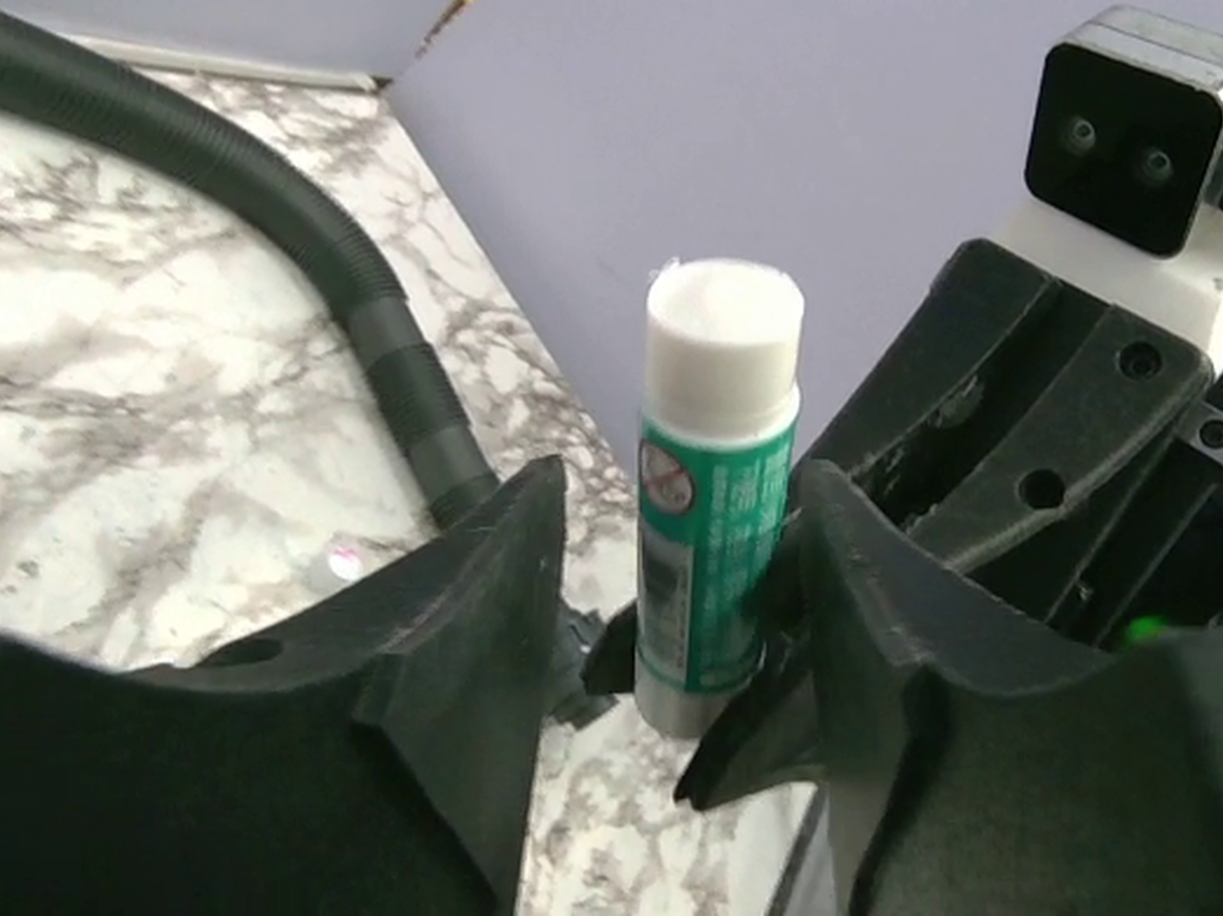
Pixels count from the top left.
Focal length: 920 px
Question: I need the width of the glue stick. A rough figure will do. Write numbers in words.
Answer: nineteen millimetres

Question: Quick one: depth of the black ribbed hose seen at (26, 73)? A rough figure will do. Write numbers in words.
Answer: four hundred seventy-eight millimetres

